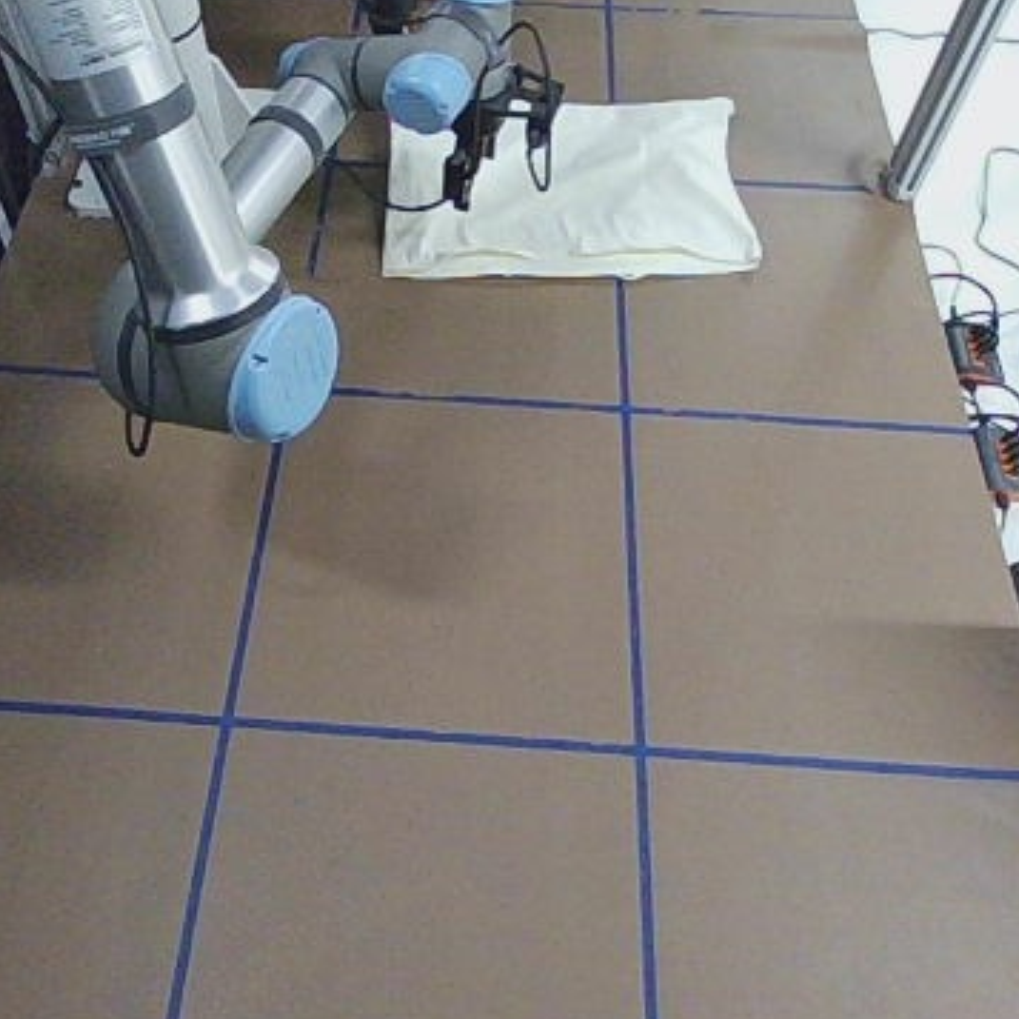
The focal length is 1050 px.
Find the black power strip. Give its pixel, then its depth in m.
(1006, 446), 1.283 m
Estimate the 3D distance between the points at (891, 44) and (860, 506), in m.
1.027
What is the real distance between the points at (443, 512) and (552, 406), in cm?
19.4
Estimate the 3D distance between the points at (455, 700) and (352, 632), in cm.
12.6
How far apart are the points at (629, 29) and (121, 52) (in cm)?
117.2
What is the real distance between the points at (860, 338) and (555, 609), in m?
0.543
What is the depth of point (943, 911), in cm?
92.1
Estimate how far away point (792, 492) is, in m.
1.171
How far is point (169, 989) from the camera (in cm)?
88.9
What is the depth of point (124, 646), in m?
1.063
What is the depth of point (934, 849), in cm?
95.2
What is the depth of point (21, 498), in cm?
116.0
